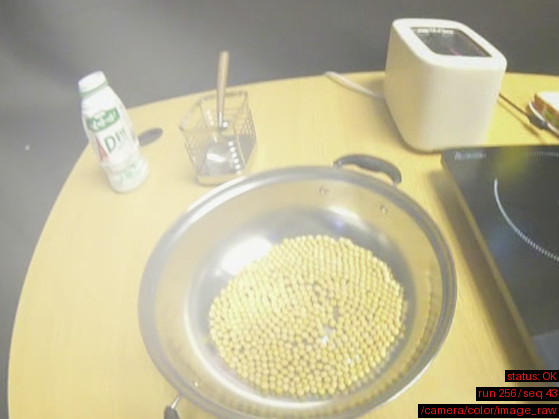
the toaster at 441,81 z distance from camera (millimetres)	438
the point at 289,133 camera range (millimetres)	641
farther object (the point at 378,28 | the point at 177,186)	point at 378,28
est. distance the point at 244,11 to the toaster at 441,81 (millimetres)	513
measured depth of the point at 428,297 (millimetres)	301
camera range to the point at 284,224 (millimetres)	415
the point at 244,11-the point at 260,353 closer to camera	point at 260,353
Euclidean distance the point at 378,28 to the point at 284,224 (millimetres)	626
